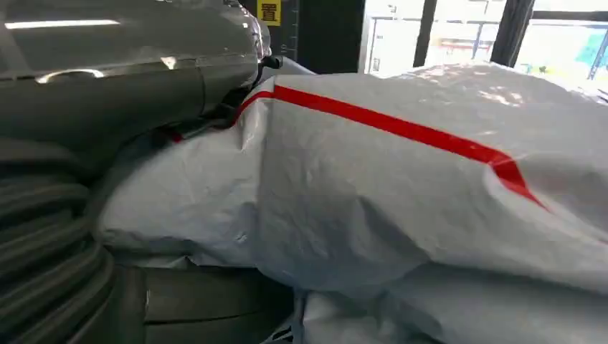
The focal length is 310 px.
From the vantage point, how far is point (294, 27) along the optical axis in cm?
23.8

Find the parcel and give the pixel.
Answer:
[401,201]
